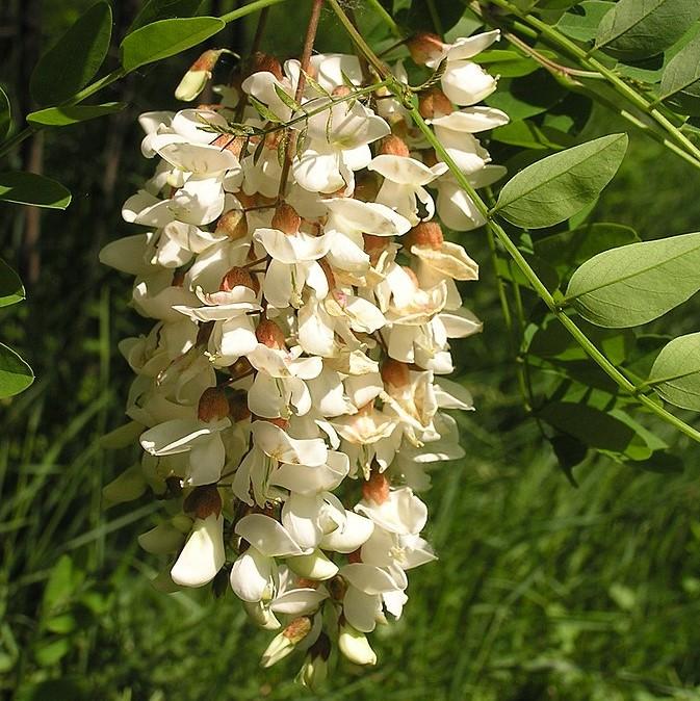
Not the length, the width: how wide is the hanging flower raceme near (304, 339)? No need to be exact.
Approximately 8 cm

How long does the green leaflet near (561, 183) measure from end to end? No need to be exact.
Approximately 3 cm

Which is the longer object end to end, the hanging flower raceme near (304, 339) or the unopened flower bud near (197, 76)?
The hanging flower raceme

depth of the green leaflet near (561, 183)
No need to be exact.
Approximately 36 cm

